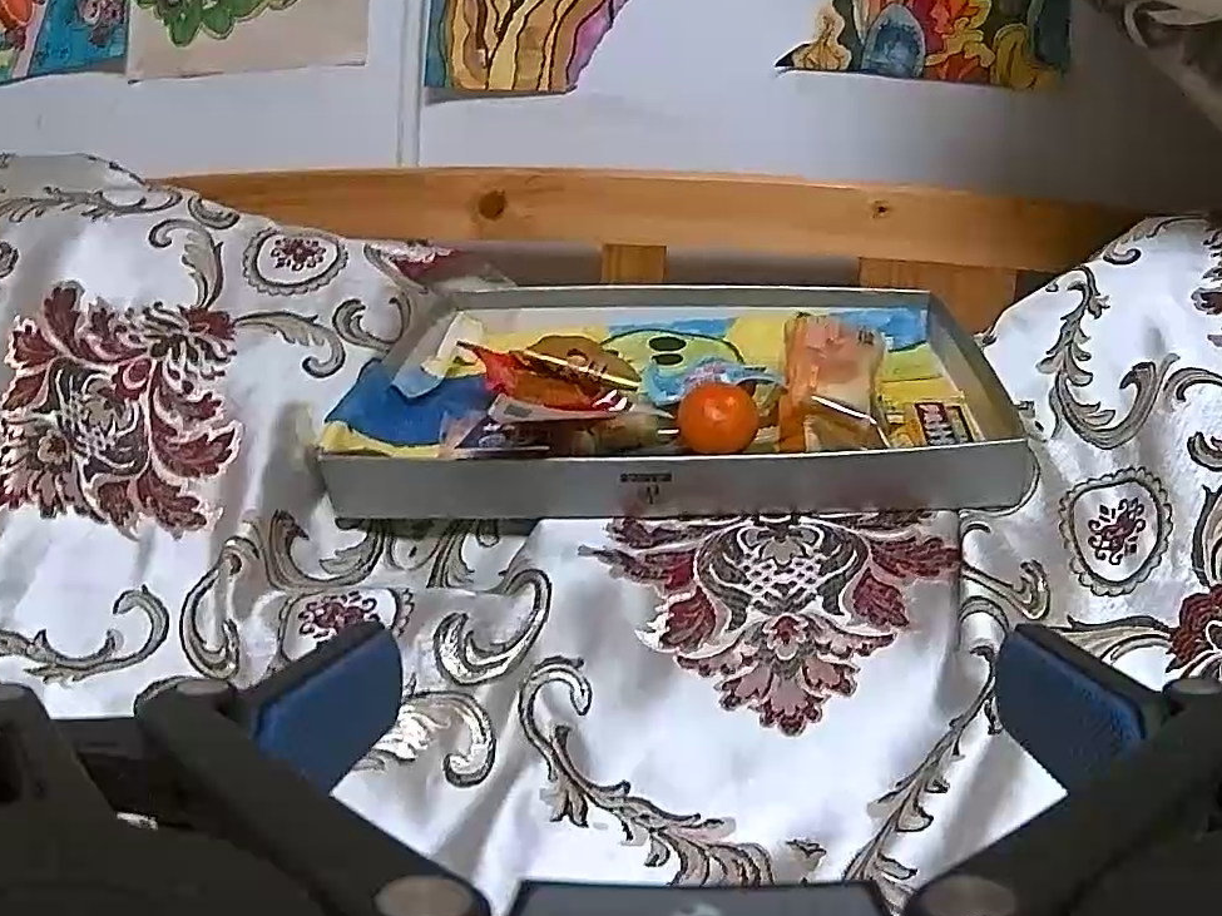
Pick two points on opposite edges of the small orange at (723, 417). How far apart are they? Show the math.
Physical span ~ 3.7 cm
Opposite edges: (677, 417), (758, 417)
Span in the image = 758 - 677 = 81 px
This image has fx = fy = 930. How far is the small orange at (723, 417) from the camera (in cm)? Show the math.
Depth = focal length * physical span / span in the image = 930 * 3.7 / 81 = 42.5 cm
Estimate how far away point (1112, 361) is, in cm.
49.6
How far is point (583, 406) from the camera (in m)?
0.463
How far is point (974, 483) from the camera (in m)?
0.431
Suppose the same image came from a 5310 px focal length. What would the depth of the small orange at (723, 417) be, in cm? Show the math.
Depth = focal length * physical span / span in the image = 5310 * 3.7 / 81 = 242.6 cm
